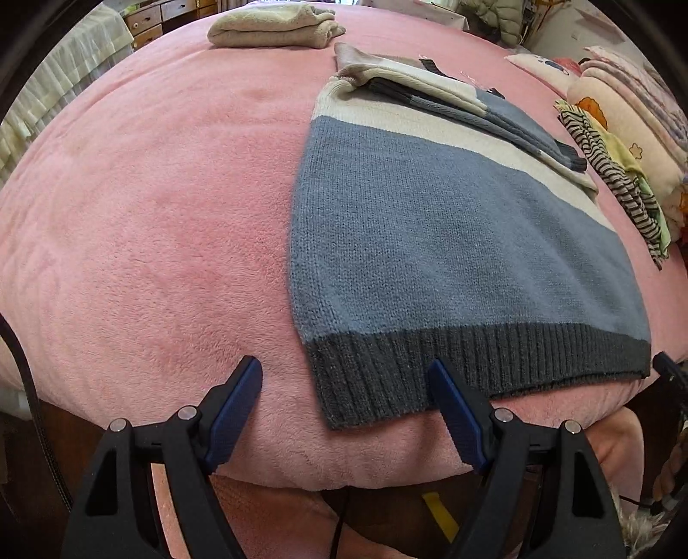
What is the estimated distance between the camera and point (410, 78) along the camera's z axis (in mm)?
209

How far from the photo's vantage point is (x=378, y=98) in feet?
0.735

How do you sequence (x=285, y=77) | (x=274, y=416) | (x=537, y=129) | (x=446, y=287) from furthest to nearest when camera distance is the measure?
1. (x=537, y=129)
2. (x=285, y=77)
3. (x=446, y=287)
4. (x=274, y=416)

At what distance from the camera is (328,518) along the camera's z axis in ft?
0.512

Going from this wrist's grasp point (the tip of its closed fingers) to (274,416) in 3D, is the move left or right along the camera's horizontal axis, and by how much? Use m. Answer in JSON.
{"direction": "left", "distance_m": 0.030}

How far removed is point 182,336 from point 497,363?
0.158m

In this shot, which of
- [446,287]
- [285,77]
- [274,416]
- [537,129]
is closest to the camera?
[274,416]

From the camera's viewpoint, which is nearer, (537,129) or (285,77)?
(285,77)

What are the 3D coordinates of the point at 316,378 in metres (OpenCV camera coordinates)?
(-0.011, 0.037, 0.108)

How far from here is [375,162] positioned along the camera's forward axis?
0.165m

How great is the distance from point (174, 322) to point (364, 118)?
0.211 m

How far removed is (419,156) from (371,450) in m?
0.197

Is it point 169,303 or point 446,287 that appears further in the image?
point 446,287

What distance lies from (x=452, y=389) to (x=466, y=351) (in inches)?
1.44

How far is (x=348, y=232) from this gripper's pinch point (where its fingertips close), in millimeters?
66

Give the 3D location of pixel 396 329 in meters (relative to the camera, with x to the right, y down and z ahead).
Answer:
(0.024, 0.017, 0.119)

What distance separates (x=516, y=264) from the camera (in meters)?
0.147

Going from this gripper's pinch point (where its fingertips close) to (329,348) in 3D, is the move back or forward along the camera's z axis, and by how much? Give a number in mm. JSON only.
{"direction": "back", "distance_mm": 22}

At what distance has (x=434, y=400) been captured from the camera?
0.350 feet

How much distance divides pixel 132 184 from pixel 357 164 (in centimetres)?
16.6

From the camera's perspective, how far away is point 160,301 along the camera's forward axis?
0.110 metres

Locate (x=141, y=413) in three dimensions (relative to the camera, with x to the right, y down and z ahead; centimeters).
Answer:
(-9.8, 5.9, 9.1)

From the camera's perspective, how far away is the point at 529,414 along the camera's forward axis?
11.9 centimetres

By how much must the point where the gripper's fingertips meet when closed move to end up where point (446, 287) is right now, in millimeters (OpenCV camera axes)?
(54, -37, 1)

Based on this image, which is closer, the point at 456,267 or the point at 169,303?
the point at 169,303

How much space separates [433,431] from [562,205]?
0.890 ft

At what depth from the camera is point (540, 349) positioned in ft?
0.411
